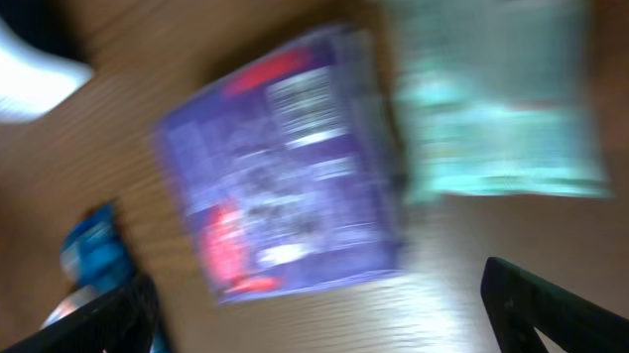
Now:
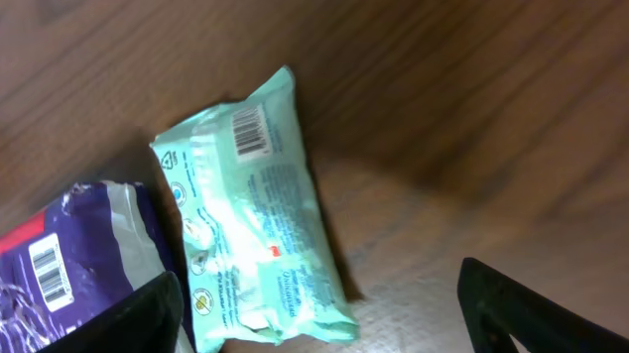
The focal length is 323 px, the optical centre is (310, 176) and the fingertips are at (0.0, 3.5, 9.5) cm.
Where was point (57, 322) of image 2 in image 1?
[323, 152]
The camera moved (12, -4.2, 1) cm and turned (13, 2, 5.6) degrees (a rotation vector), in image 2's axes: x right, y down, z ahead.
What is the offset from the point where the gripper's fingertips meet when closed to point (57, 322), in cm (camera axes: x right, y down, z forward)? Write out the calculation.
In image 1: (323, 152)
Lens distortion: small
With the camera's turn undone = (323, 152) rotated by (-13, -2, -5.6) degrees = (313, 225)
Disparity in x = 313 − 57 = 256 px
Pixels from centre = 313 − 310 = 3 px
Depth = (focal length × move right − pixels from centre × move ahead) / disparity = (323 × 12 − 3 × 1) / 256 = (3876 − 3) / 256 = 3873 / 256 = 15.1 cm
Right of the camera ≈ -12.0 cm
Down from the camera ≈ 7.0 cm
Offset = (right, down, depth) − fingertips = (-12.0, 7.0, 15.1) − (0.0, 3.5, 9.5) = (-12.0, 3.5, 5.6) cm
If I closed now, would that point be between the fingertips? no
